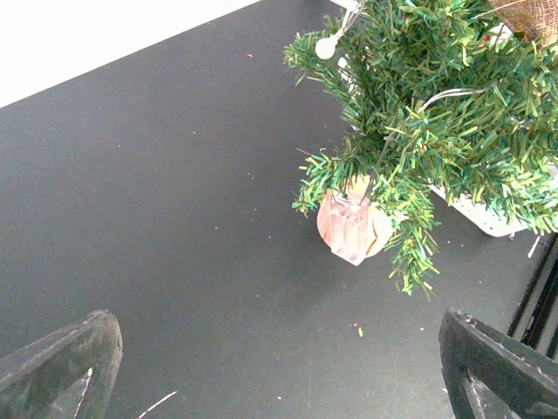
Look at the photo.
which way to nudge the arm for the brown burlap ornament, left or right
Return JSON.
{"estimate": "right"}

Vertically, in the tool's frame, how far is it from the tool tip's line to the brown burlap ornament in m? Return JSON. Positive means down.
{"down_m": -0.085}

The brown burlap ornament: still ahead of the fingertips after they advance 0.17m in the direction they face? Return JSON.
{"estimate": false}

